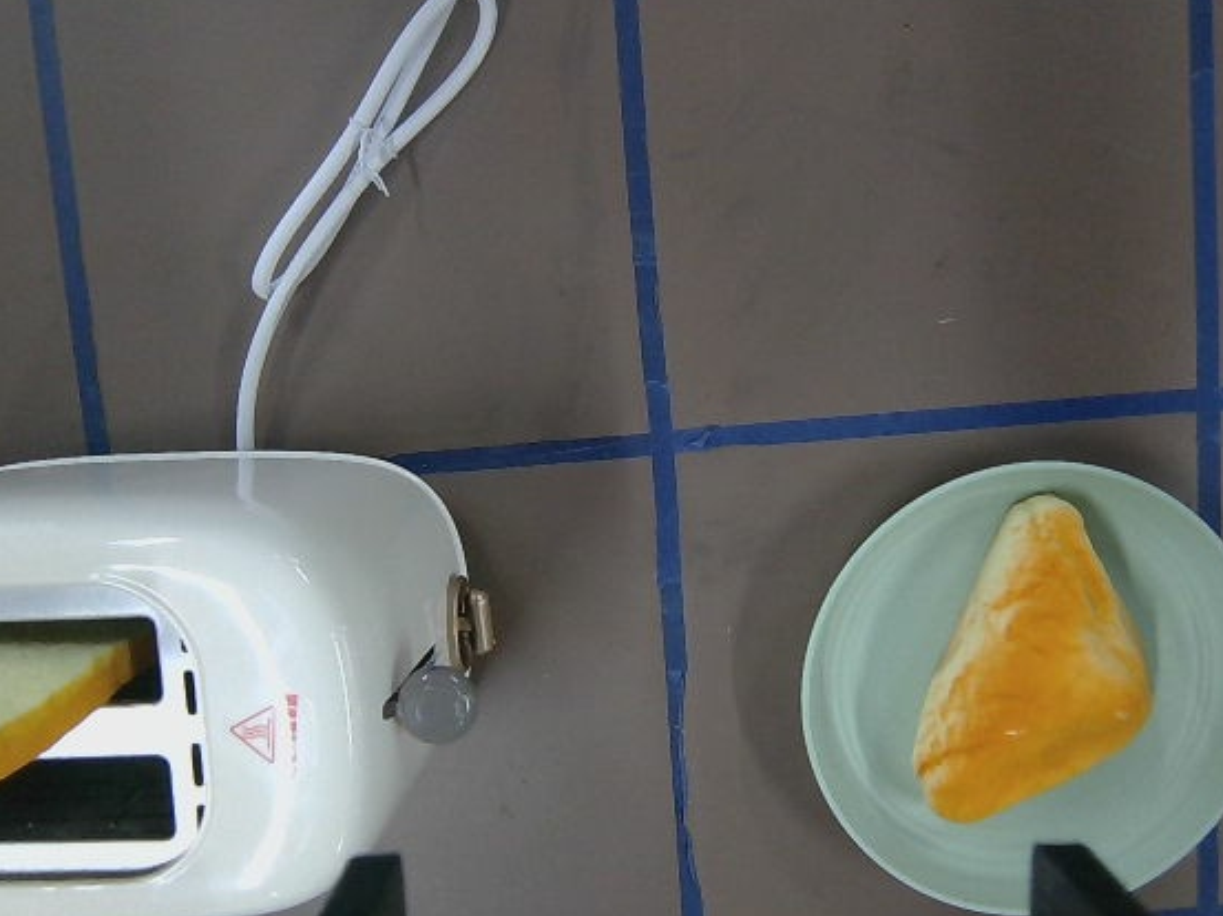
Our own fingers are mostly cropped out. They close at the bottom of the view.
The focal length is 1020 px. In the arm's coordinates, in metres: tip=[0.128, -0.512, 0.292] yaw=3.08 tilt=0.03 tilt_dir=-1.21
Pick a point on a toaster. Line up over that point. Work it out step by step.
Toaster: pixel (293, 583)
Spot straight below the gripper: (672, 586)
Gap right in the image ≈ -0.114 m
Gap up in the image ≈ 0.027 m
Image right, in the arm's axes = (cos(yaw), sin(yaw)) = (cos(3.08), sin(3.08)) = (-0.998, 0.062)
Image up, in the arm's axes = (-sin(yaw), cos(yaw)) = (-0.062, -0.998)
Move = gap right × image right + gap up × image up = -0.114 × (-0.998, 0.062) + 0.027 × (-0.062, -0.998) = (0.112, -0.034) m
Target = tip + move = (0.128, -0.512) + (0.112, -0.034) = (0.240, -0.546) m
Length of the move = √(0.112² + (-0.034)²) = 0.117 m
Lined up before the move (within 0.02 m)? 0.117 ≥ 0.02, so no
